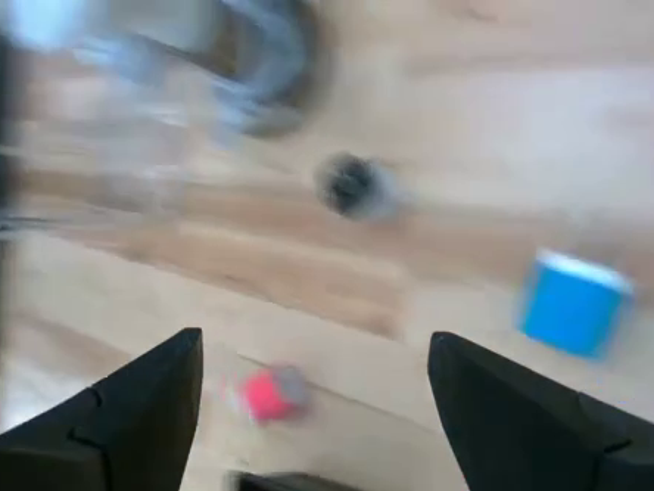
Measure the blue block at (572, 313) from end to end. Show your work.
Real size: about 3.8 cm
Opposite edges: (561, 348), (589, 263)
Size in the image = sqrt((589 - 561)^2 + (348 - 263)^2) = 89 px
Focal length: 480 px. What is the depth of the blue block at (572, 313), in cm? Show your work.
Distance from the camera = focal length * real size / size in the image = 480 * 3.8 / 89 = 20.5 cm
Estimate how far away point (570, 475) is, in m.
0.063
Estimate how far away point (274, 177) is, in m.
0.344
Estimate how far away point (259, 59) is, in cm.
30.2
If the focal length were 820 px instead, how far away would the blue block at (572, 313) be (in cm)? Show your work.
Distance from the camera = focal length * real size / size in the image = 820 * 3.8 / 89 = 35.0 cm
